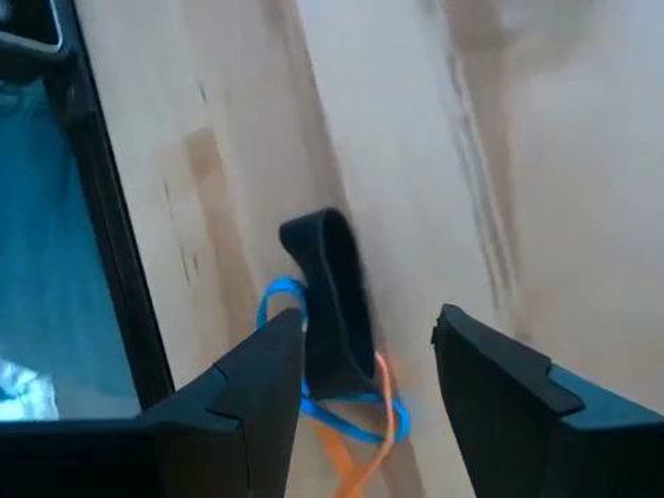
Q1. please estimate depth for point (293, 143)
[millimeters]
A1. 151 mm

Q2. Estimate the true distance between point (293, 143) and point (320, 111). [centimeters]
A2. 1.4 cm

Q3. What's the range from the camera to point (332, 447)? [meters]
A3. 0.157 m

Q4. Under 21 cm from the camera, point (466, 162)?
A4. yep

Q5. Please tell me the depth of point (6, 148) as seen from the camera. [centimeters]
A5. 31.0 cm

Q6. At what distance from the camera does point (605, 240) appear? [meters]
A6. 0.118 m

